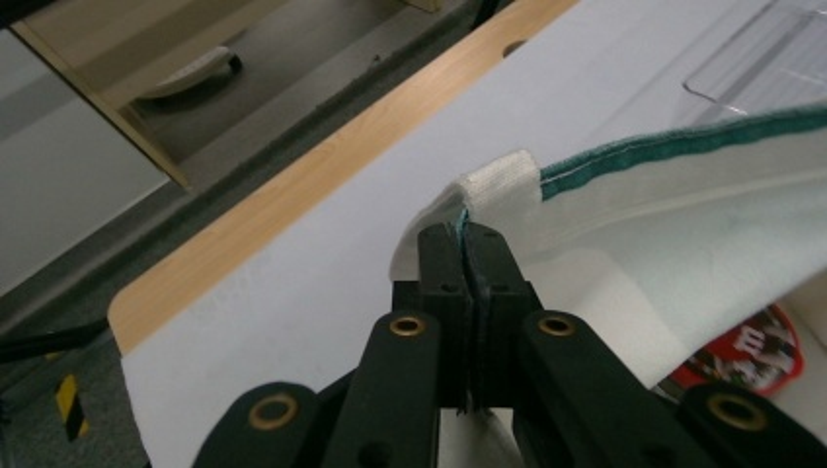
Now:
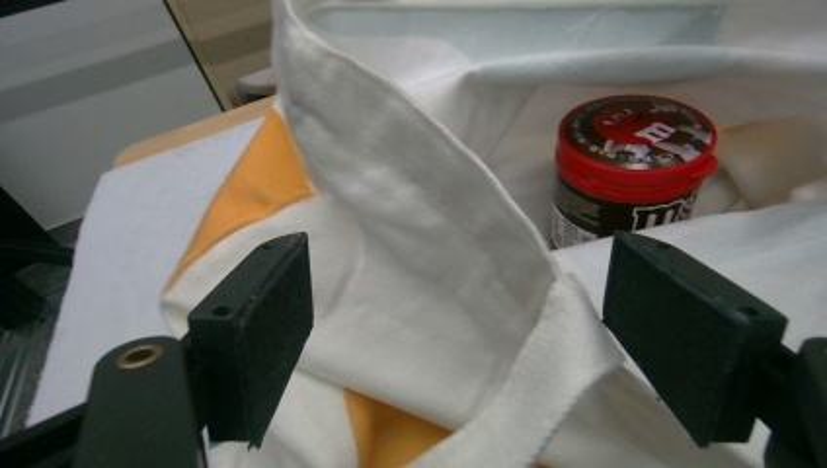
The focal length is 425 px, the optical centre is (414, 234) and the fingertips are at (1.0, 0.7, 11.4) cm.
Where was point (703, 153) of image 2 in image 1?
[794, 358]
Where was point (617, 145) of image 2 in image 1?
[726, 363]
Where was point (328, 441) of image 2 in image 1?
out of view
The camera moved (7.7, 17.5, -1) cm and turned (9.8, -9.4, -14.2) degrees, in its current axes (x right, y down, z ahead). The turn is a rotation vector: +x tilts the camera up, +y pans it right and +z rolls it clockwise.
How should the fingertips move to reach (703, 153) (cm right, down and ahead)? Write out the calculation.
In image 1: (794, 358)
Lens distortion: small
Without the rotation = (794, 358) rotated by (-9.8, 9.4, 14.2) degrees = (924, 606)
Disparity in y = 606 - 153 = 453 px
Pixels from centre = 606 - 234 = 372 px
Depth = (focal length × move down - pixels from centre × move ahead) / disparity = (425 × 17.5 - 372 × (-1)) / 453 = (7437.5 - (-372)) / 453 = 7809.5 / 453 = 17.2 cm
Right of the camera = (x - centre x) × depth / focal length = (703 - 414) × 17.2 / 425 = 11.7 cm
Down from the camera = (y - centre y) × depth / focal length = (153 - 234) × 17.2 / 425 = -3.3 cm
From the fingertips = (right, down, depth) - fingertips = (11.7, -3.3, 17.2) - (1.0, 0.7, 11.4) = (10.7, -4.0, 5.8) cm
Would the fingertips close on that exact spot? no
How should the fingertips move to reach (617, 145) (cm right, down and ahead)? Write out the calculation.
In image 1: (726, 363)
Lens distortion: small
Without the rotation = (726, 363) rotated by (-9.8, 9.4, 14.2) degrees = (823, 580)
Disparity in y = 580 - 145 = 435 px
Pixels from centre = 580 - 234 = 346 px
Depth = (focal length × move down - pixels from centre × move ahead) / disparity = (425 × 17.5 - 346 × (-1)) / 435 = (7437.5 - (-346)) / 435 = 7783.5 / 435 = 17.9 cm
Right of the camera = (x - centre x) × depth / focal length = (617 - 414) × 17.9 / 425 = 8.5 cm
Down from the camera = (y - centre y) × depth / focal length = (145 - 234) × 17.9 / 425 = -3.7 cm
From the fingertips = (right, down, depth) - fingertips = (8.5, -3.7, 17.9) - (1.0, 0.7, 11.4) = (7.5, -4.4, 6.5) cm
Would the fingertips close on that exact spot? no
